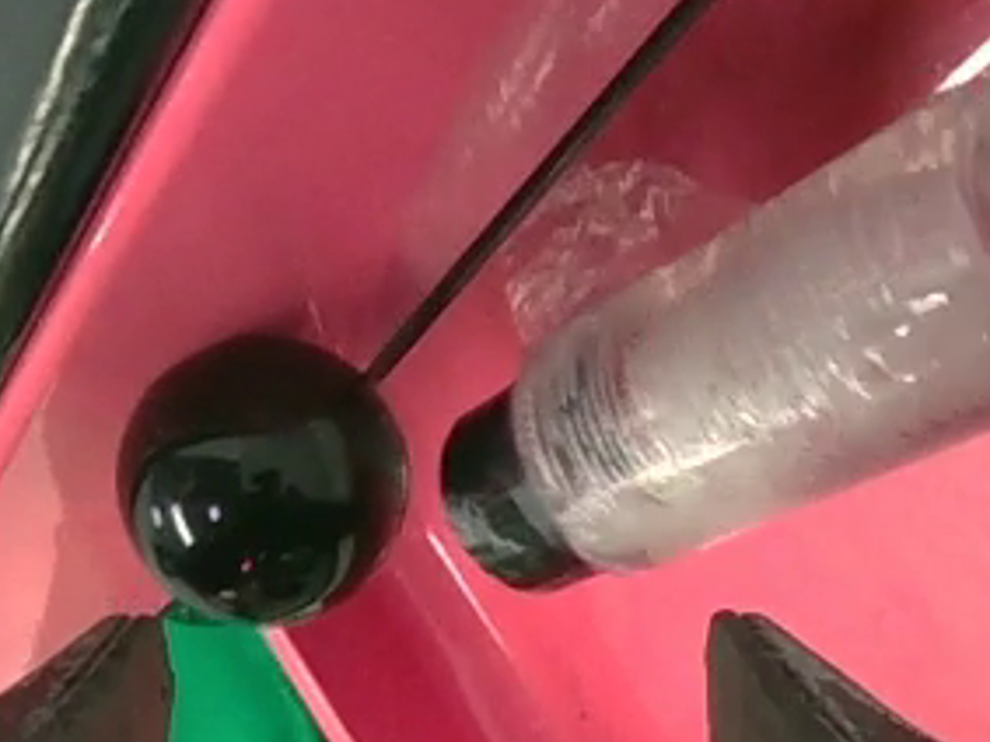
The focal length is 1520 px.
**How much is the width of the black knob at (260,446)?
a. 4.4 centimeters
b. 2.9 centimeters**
b

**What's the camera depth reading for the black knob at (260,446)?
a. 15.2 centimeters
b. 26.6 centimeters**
a

